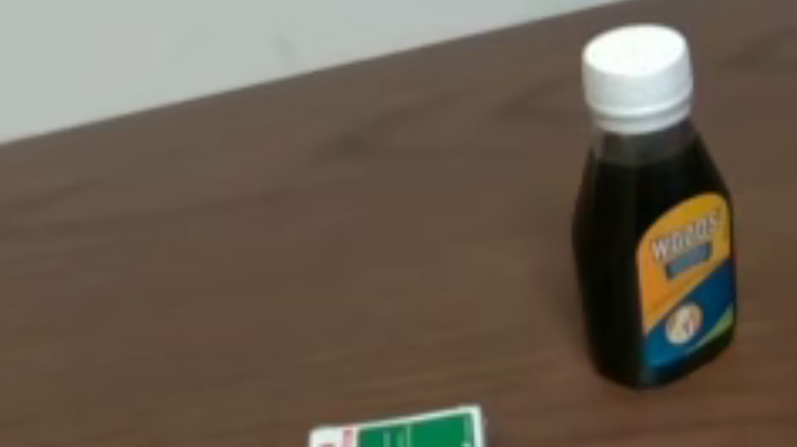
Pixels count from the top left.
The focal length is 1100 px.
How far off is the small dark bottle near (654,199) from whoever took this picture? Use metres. 0.315 m.
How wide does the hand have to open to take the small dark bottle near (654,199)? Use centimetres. It's about 4.6 cm across.
